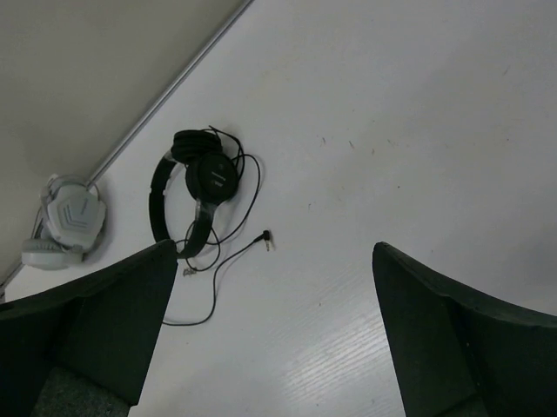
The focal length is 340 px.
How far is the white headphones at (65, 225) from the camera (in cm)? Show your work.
Real span ≈ 16.8 cm
Edges: (50, 269), (82, 179)
Span in the image = √((82 - 50)² + (269 - 179)²) = 96 px
Depth = focal length · real span / span in the image = 340 · 16.8 / 96 = 59.5 cm
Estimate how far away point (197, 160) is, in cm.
43.4
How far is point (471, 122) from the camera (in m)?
0.33
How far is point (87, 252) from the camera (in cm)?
64.0
